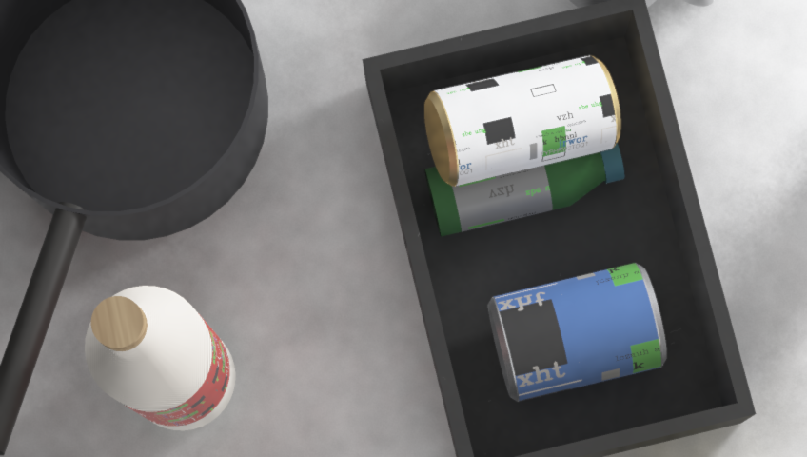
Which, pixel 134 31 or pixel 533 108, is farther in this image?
pixel 134 31

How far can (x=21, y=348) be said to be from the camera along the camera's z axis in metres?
1.391

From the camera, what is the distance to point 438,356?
144.3 cm

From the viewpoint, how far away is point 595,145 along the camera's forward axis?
1456 millimetres

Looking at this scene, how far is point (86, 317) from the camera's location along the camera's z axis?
5.015 ft

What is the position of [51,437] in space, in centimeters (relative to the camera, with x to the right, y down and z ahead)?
(-24.9, 14.8, 151.4)

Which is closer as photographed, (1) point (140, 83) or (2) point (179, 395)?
(2) point (179, 395)

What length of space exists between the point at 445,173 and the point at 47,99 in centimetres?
31.0

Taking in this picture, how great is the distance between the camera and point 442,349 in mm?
1444

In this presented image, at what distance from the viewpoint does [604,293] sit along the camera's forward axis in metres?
1.450

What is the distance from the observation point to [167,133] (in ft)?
5.074

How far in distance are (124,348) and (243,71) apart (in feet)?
1.232

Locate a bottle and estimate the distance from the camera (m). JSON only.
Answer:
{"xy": [159, 358], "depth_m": 1.292}

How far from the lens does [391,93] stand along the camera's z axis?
1.549m

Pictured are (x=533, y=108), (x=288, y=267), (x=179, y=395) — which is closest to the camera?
(x=179, y=395)

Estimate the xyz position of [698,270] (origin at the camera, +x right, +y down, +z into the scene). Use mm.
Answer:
(202, 29, 1468)

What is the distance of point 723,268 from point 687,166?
0.331 feet

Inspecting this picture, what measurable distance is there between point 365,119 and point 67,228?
0.247m
